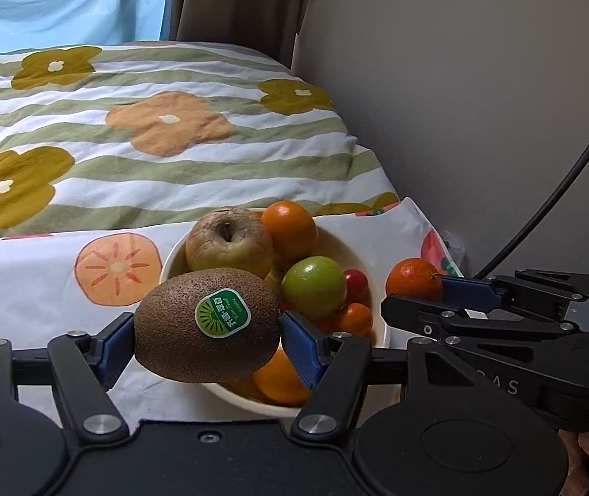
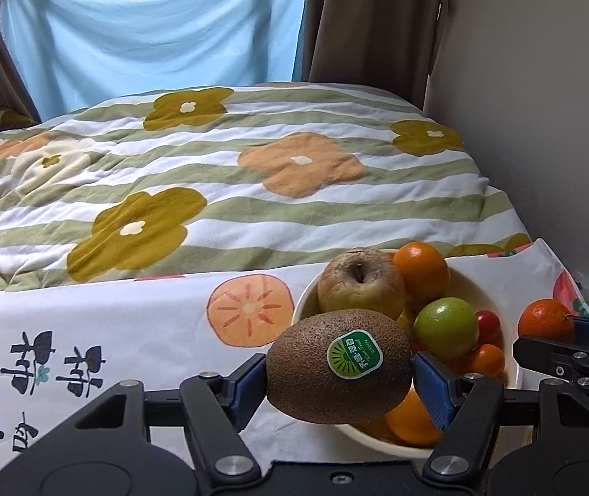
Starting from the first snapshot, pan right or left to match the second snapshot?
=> Left.
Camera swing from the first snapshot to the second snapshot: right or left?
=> Left.
